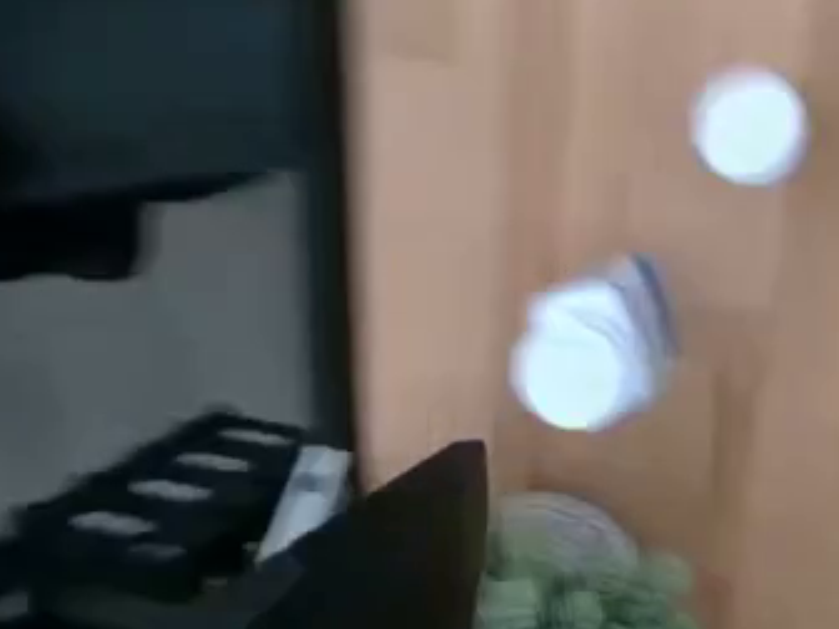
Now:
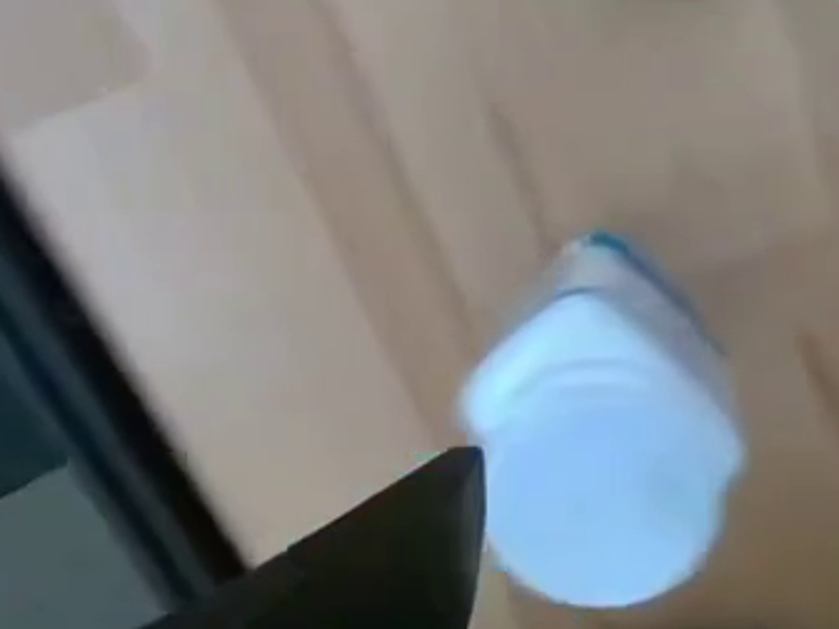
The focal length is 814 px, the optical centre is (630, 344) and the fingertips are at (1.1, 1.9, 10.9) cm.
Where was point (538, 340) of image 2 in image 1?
[583, 293]
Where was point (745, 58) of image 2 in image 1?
[753, 217]
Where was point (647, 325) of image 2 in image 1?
[640, 323]
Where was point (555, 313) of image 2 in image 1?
[597, 289]
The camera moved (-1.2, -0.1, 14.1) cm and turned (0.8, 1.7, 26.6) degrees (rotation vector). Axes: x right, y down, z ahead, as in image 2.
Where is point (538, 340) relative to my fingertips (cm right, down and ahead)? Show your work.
In image 1: (583, 293)
Lens distortion: small, but the shift is too small to rely on once the turn is undone
Depth by eye ≈ 12.3 cm
Right of the camera = (x − centre x) × depth ÷ focal length = (538 − 630) × 12.3 ÷ 814 = -1.4 cm
Down from the camera = (y − centre y) × depth ÷ focal length = (340 − 344) × 12.3 ÷ 814 = -0.1 cm
Offset = (right, down, depth) − fingertips = (-1.4, -0.1, 12.3) − (1.1, 1.9, 10.9) = (-2.5, -2.0, 1.4) cm
Between the fingers? no
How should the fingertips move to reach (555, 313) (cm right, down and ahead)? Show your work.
In image 1: (597, 289)
Lens distortion: small, but the shift is too small to rely on once the turn is undone
Depth by eye ≈ 12.5 cm
Right of the camera = (x − centre x) × depth ÷ focal length = (555 − 630) × 12.5 ÷ 814 = -1.2 cm
Down from the camera = (y − centre y) × depth ÷ focal length = (313 − 344) × 12.5 ÷ 814 = -0.5 cm
Offset = (right, down, depth) − fingertips = (-1.2, -0.5, 12.5) − (1.1, 1.9, 10.9) = (-2.3, -2.4, 1.6) cm
Between the fingers? no
